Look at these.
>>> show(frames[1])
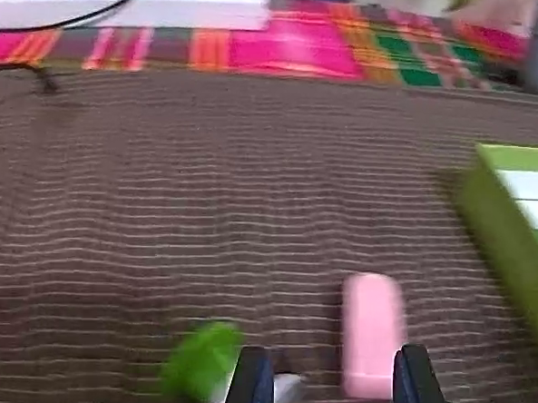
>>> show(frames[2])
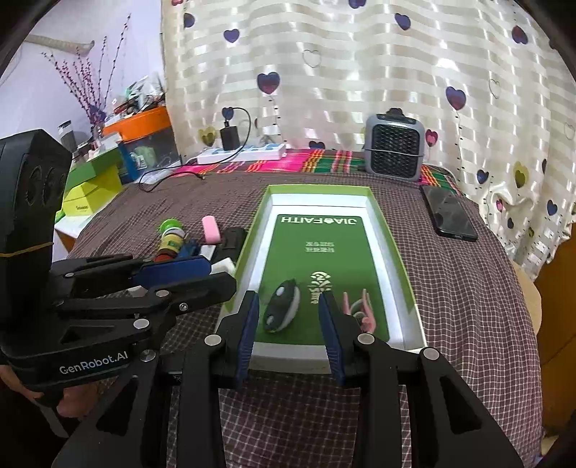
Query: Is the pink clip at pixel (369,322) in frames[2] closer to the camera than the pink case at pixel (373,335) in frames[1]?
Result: Yes
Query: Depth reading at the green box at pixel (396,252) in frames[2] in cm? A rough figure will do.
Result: Approximately 19 cm
